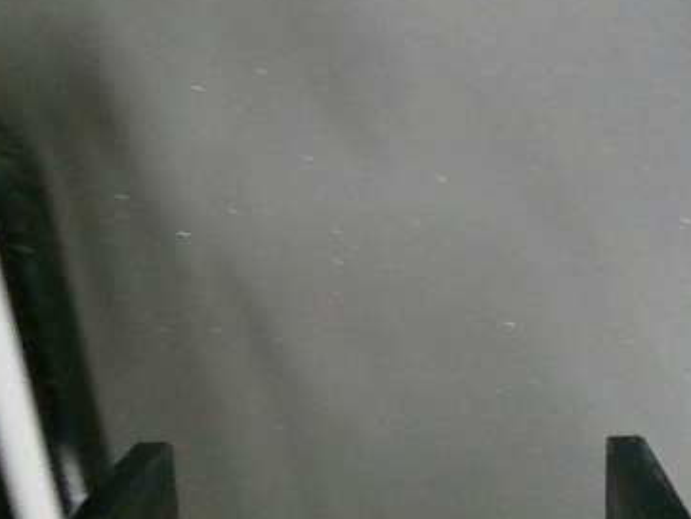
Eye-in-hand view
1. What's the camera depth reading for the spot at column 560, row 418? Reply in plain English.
Seen from the camera, the spot at column 560, row 418 lies at a depth of 312mm.
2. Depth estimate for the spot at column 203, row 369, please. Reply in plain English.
The spot at column 203, row 369 is at a depth of 333mm.
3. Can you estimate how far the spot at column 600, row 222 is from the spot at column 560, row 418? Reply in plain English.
Measured point to point, the spot at column 560, row 418 and the spot at column 600, row 222 are 88mm apart.
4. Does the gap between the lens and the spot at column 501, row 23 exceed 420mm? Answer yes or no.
No.
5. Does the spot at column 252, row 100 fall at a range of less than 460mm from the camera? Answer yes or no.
Yes.
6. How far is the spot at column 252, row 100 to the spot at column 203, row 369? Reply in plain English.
Straight-line distance, the spot at column 252, row 100 to the spot at column 203, row 369: 119mm.
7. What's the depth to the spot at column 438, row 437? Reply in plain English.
As far as I can tell, the spot at column 438, row 437 is 324mm from the camera.
